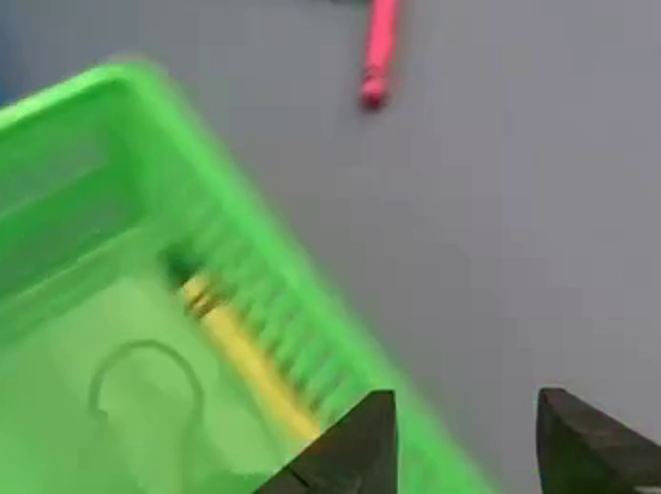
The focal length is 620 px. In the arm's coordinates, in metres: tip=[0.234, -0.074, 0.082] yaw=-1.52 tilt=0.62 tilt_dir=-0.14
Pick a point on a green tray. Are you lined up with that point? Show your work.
Green tray: pixel (35, 364)
Spot straight below the gripper: (404, 452)
Gap right in the image ≈ -0.113 m
Gap up in the image ≈ 0.025 m
Image right, in the arm's axes = (cos(yaw), sin(yaw)) = (cos(-1.52), sin(-1.52)) = (0.051, -0.999)
Image up, in the arm's axes = (-sin(yaw), cos(yaw)) = (0.999, 0.051)
Move = gap right · image right + gap up · image up = -0.113 · (0.051, -0.999) + 0.025 · (0.999, 0.051) = (0.019, 0.114) m
New position = tip + move = (0.234, -0.074) + (0.019, 0.114) = (0.253, 0.040) m
Distance to move = √(0.019² + 0.114²) = 0.116 m
Lined up (within 0.02 m)? 0.116 ≥ 0.02, so no
